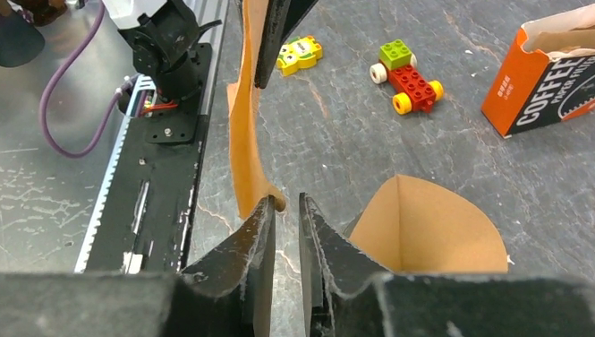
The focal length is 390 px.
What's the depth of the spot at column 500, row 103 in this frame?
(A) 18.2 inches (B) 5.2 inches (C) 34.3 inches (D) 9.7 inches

A

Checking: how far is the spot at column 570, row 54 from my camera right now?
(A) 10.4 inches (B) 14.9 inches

B

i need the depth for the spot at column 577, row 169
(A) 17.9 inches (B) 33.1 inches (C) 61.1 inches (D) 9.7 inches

A

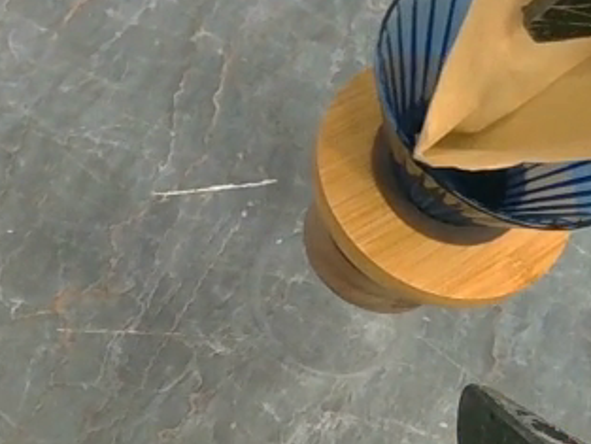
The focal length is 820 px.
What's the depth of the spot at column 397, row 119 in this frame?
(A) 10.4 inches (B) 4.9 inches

A

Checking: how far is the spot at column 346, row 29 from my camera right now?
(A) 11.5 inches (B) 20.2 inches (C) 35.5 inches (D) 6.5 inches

B

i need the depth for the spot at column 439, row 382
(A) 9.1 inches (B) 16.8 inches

B

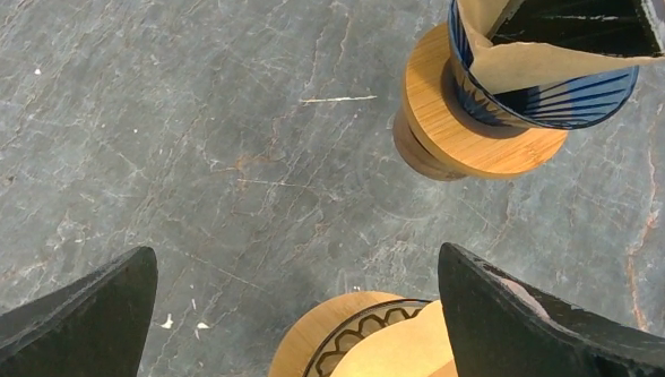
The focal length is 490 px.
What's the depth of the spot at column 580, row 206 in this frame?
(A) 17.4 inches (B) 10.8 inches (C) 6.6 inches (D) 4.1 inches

A

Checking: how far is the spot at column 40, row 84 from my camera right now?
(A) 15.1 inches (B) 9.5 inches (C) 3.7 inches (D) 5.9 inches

A

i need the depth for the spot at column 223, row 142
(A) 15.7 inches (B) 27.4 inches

A

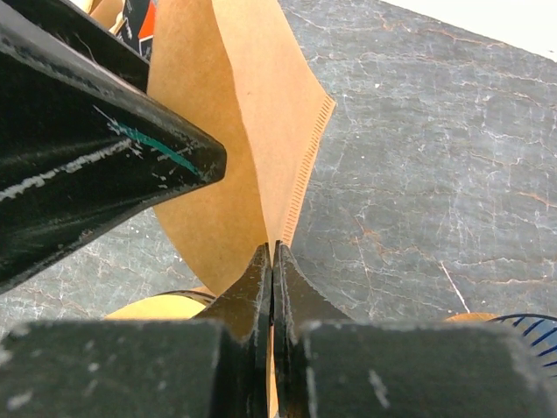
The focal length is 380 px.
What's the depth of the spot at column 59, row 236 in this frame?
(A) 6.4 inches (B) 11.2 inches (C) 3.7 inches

C

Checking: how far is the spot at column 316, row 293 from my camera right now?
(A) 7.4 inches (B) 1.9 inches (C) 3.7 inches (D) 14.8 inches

C

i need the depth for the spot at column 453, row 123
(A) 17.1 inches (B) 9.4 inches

A

